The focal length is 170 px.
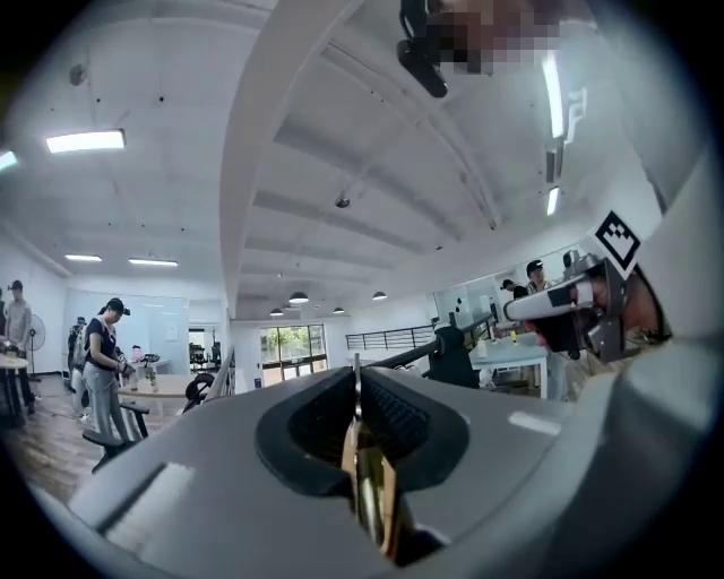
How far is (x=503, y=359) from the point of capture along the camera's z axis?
1.17 metres

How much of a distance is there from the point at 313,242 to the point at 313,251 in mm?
403

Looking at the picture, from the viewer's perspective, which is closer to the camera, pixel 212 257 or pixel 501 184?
pixel 501 184

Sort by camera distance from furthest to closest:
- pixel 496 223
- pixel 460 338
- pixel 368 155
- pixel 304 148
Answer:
pixel 496 223
pixel 368 155
pixel 304 148
pixel 460 338

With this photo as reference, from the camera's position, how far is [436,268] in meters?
5.85

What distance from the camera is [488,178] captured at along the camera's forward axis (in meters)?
2.53

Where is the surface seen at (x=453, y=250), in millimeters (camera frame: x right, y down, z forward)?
(3314, -1278, 5416)

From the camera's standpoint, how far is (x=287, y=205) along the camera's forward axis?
3121mm

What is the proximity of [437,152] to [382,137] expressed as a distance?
3.115 ft

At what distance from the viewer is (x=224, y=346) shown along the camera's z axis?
3.83m

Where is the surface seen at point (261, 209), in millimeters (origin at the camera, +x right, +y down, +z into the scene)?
(-1946, -1577, 3035)

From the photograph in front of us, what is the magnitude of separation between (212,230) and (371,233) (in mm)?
4019

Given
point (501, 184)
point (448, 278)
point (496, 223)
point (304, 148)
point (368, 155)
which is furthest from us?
point (448, 278)

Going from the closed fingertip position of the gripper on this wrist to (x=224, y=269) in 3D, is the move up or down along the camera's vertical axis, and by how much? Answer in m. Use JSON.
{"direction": "up", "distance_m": 0.291}

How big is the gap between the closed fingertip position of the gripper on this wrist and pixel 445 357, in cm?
115.5

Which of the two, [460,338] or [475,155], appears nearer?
[460,338]

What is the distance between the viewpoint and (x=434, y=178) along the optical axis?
109.88 inches

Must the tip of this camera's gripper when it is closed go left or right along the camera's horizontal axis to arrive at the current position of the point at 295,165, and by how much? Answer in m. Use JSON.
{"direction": "left", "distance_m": 0.988}

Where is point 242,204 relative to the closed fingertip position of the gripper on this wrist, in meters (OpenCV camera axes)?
(-0.847, -0.661, 0.926)

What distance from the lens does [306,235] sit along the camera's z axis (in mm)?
4248

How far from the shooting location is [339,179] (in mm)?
2708

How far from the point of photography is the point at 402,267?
682.5 centimetres

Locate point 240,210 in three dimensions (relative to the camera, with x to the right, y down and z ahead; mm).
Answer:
(-898, -586, 1095)

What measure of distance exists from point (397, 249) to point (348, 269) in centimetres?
198.4

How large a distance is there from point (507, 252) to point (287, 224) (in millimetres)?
6116

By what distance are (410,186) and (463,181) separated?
1016 millimetres

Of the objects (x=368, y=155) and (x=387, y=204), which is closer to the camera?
(x=368, y=155)
